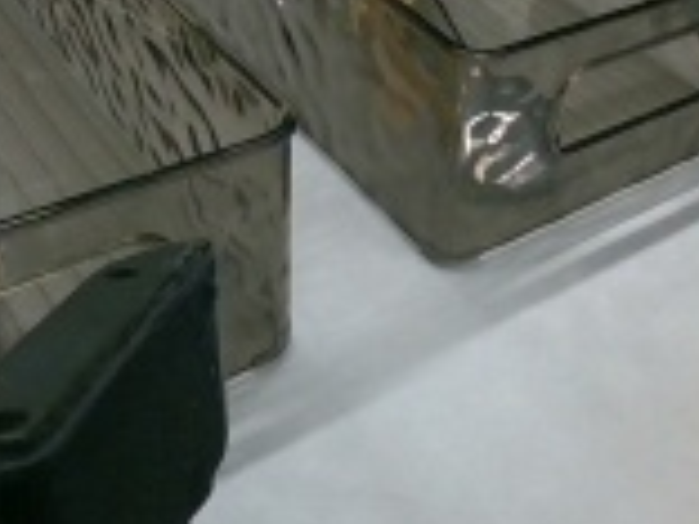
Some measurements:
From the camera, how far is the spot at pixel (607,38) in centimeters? about 26.2 cm
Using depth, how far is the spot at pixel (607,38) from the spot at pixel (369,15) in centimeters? about 6.7 cm
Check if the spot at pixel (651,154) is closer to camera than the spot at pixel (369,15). no
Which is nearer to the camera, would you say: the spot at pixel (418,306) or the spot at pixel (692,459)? the spot at pixel (692,459)
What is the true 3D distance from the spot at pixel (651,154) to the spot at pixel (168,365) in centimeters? about 26.3 cm
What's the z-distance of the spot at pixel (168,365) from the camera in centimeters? about 8.8 cm
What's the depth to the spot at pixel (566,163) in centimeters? about 29.2 cm
